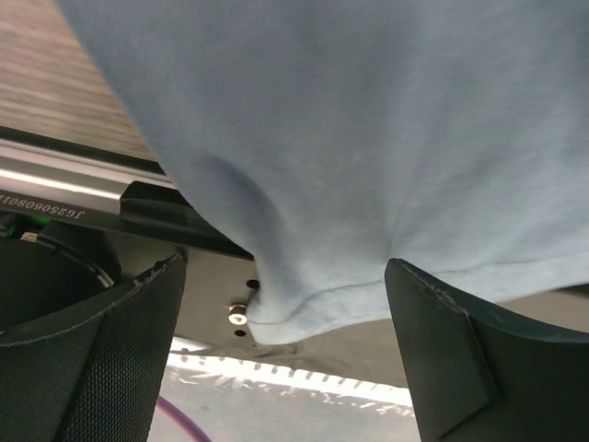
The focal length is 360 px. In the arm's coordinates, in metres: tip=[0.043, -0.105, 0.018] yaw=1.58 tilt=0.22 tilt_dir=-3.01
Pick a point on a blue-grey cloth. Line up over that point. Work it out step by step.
Blue-grey cloth: at (346, 135)
Spot straight below the gripper: (287, 253)
Offset right in the image ~ 0.019 m
Offset up in the image ~ 0.054 m
Image right, in the arm's axes = (cos(yaw), sin(yaw)) = (cos(1.58), sin(1.58)) = (-0.009, 1.000)
Image up, in the arm's axes = (-sin(yaw), cos(yaw)) = (-1.000, -0.009)
Move = offset right * image right + offset up * image up = 0.019 * (-0.009, 1.000) + 0.054 * (-1.000, -0.009) = (-0.054, 0.019) m
Goal = tip + move = (0.043, -0.105) + (-0.054, 0.019) = (-0.011, -0.086) m
Length of the move = sqrt((-0.054)**2 + 0.019**2) = 0.057 m
Lined up already (within 0.02 m)? 0.057 >= 0.02, so no
